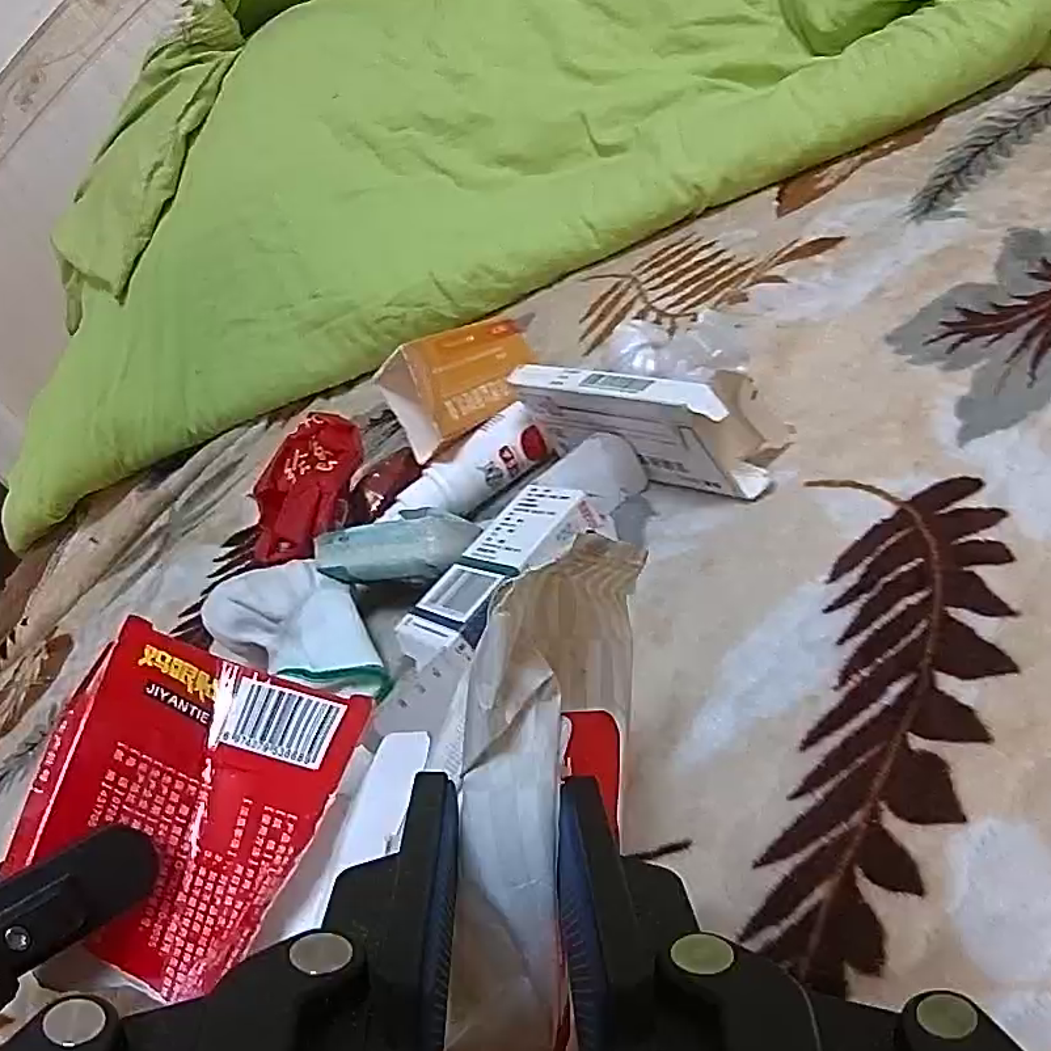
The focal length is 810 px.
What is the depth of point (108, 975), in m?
0.146
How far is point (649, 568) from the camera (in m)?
0.282
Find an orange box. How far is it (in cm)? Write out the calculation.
Pixel: (459, 385)
Opposite edges: (434, 334), (485, 421)
Apparent size = sqrt((485 - 434)^2 + (421 - 334)^2) = 101 px
Real size: about 4.7 cm
Depth = focal length * real size / apparent size = 810 * 4.7 / 101 = 37.7 cm
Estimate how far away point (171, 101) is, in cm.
66.5
